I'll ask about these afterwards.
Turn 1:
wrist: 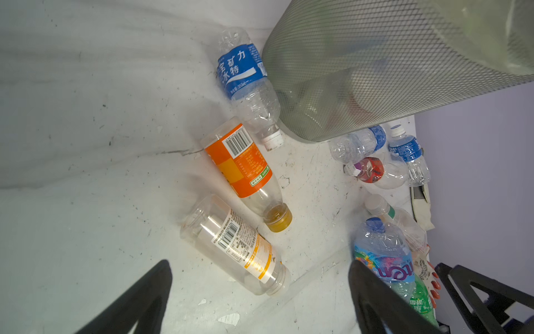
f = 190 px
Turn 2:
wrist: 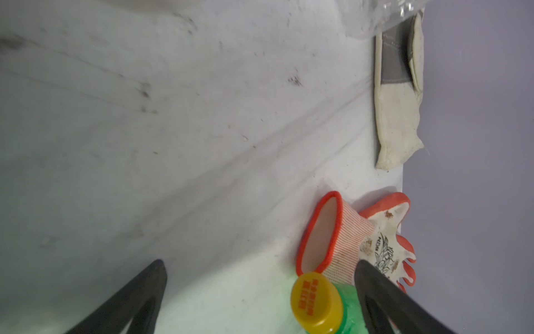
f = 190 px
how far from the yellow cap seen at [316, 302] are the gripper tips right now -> 4.9 cm.
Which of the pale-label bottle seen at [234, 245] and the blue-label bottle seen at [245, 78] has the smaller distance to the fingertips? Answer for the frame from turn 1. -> The pale-label bottle.
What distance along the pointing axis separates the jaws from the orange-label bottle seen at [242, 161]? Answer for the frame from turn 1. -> 14.2 cm.
